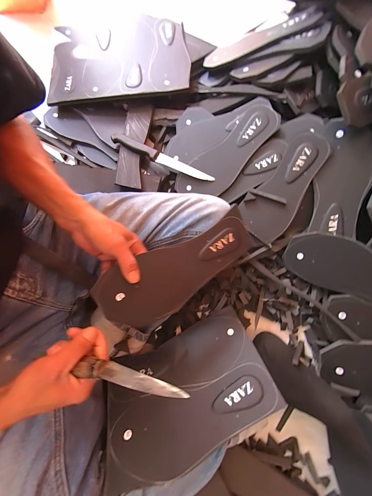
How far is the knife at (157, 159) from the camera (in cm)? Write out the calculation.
Edge pixels: (111, 134), (212, 181)
Real span across the line of sight ≈ 25.3 cm
Apparent span = √((212 − 111)² + (181 − 134)²) = 111 px
Focal length ≈ 210 px
Distance from the camera = focal length × real span ÷ apparent span = 210 × 25.3 ÷ 111 = 47.9 cm
